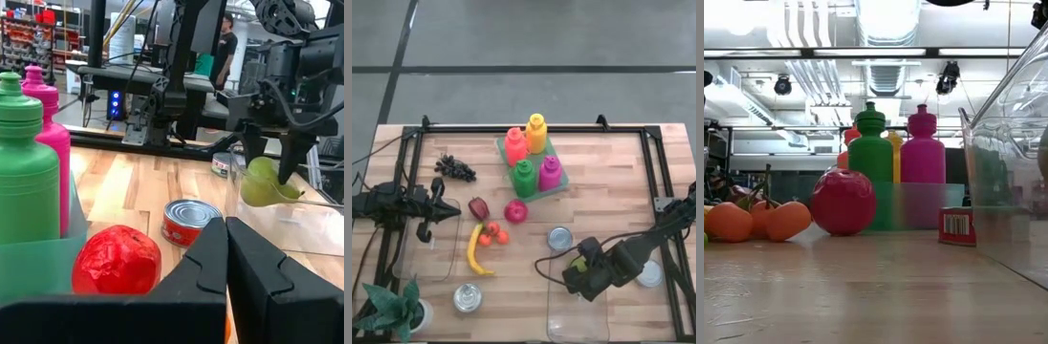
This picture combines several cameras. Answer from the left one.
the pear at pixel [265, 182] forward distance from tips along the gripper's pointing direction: 315 mm
